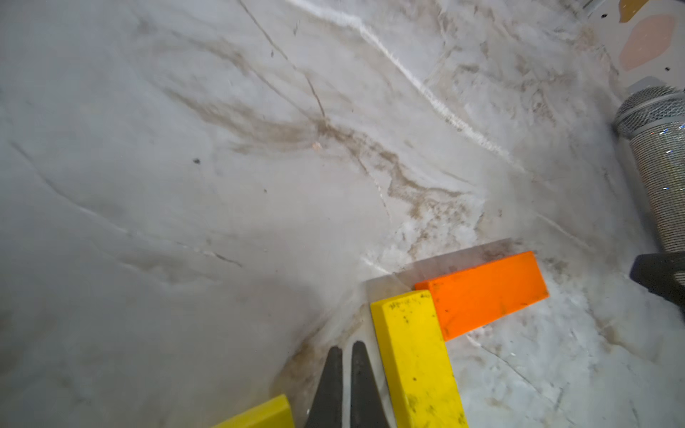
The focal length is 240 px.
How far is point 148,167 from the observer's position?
10.7 centimetres

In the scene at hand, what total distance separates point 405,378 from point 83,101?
0.18m

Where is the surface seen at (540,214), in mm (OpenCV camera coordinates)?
(161, -6, 191)

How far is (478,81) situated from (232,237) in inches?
9.25

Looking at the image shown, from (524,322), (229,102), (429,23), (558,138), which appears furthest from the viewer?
(558,138)

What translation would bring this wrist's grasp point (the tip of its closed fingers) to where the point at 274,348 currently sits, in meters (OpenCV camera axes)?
(-0.028, 0.001, 0.009)

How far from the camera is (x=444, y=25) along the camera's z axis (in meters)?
0.22

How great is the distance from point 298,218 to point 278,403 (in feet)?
0.24

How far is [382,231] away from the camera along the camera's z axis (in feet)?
0.45

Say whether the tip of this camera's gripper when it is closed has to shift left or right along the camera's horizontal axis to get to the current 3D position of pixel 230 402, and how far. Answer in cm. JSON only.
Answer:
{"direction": "left", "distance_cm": 4.2}

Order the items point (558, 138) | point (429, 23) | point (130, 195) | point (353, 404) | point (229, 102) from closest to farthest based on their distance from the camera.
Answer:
point (353, 404)
point (130, 195)
point (229, 102)
point (429, 23)
point (558, 138)

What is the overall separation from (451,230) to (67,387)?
18.7cm

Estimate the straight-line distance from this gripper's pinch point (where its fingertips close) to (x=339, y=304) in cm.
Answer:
2.7

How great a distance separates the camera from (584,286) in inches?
7.29

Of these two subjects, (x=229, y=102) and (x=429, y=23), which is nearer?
(x=229, y=102)

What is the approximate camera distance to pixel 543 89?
0.816 ft

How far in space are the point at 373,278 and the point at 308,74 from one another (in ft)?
0.41

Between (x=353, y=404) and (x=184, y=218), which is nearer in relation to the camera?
(x=353, y=404)

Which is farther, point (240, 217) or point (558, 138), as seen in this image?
point (558, 138)

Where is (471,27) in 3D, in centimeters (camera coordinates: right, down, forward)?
(12.9, -17.8, 23.4)

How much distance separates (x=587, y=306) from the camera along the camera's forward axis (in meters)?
0.18

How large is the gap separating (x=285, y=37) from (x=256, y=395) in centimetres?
18.5

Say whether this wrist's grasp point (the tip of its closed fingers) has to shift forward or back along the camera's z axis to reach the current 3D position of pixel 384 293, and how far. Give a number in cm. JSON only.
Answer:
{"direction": "forward", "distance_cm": 3.3}

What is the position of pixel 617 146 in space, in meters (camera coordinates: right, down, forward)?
(0.313, -0.080, 0.270)

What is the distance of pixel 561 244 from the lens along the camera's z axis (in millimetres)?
189

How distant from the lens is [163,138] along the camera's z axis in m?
0.11

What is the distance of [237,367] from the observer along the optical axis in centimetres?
9.8
